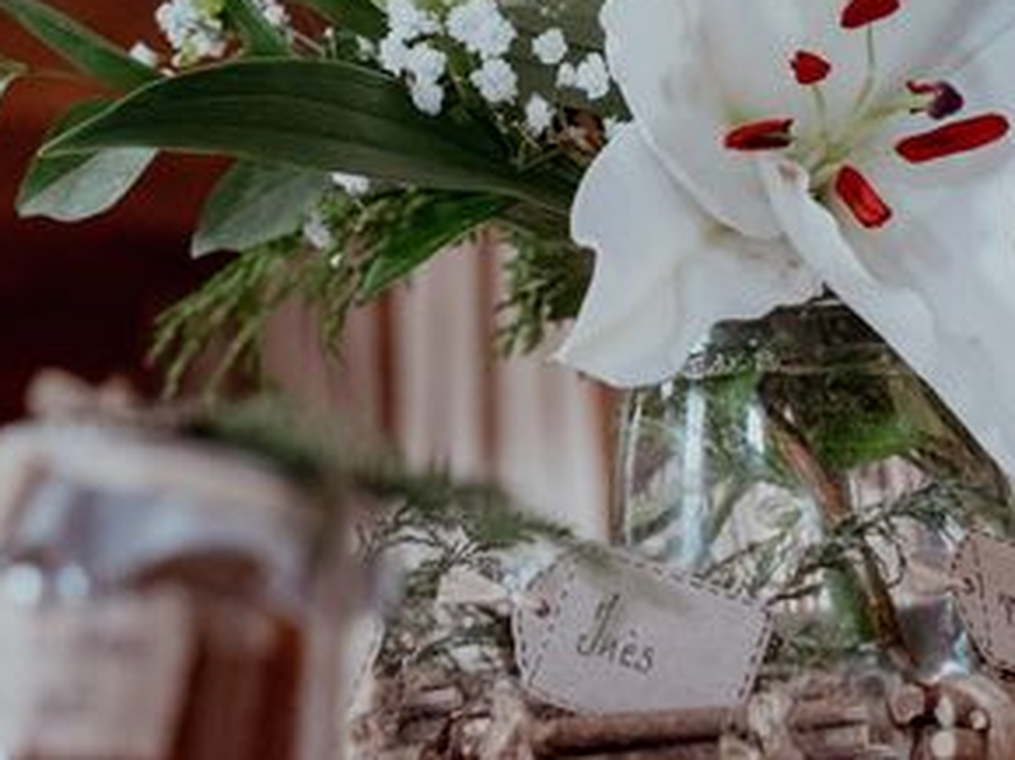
- depth reading for the white lily flower at 904,103: 870 millimeters.
- range the glass vase at 817,488 to the floral centerpiece at 733,29: 122 millimeters.
